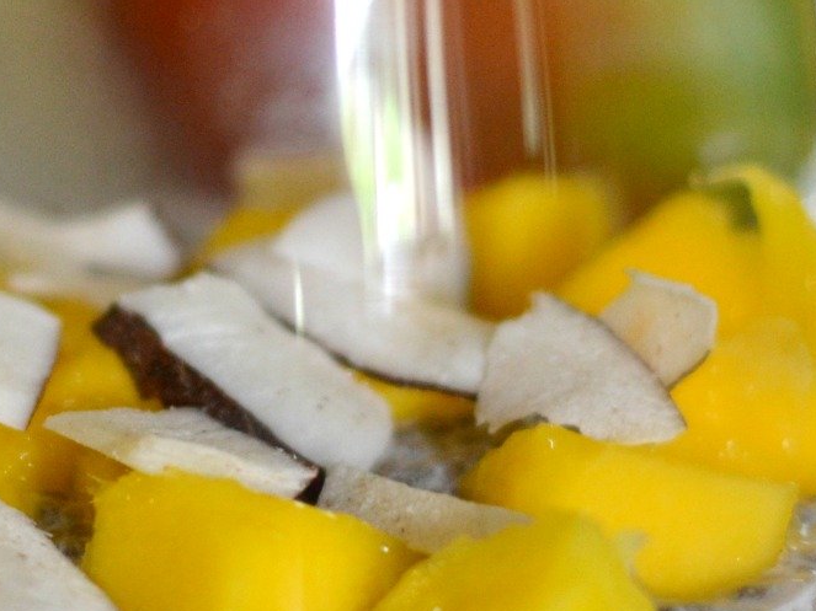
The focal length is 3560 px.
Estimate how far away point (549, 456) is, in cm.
19.0
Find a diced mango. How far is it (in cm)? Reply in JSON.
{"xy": [646, 508], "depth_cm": 18.8}
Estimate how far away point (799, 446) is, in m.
0.202
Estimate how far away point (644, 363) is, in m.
0.199
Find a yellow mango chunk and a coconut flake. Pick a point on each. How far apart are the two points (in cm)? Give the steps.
Yellow mango chunk: at (233, 574), depth ≈ 18.0 cm
Coconut flake: at (245, 370), depth ≈ 19.9 cm
Difference in the image plane ≈ 1.0 cm
Depth difference = 19.9 - 18.0 = 1.9 cm
Total distance = sqrt(difference in the image plane^2 + depth difference^2) = sqrt(1.0^2 + 1.9^2) = 2.1 cm
